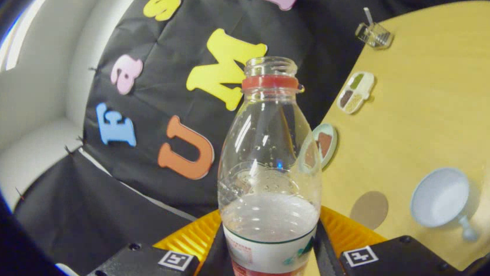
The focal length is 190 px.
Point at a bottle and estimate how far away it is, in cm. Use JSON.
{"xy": [269, 161], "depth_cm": 9.2}
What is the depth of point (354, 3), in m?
0.638
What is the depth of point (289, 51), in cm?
72.8
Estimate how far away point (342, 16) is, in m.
0.670
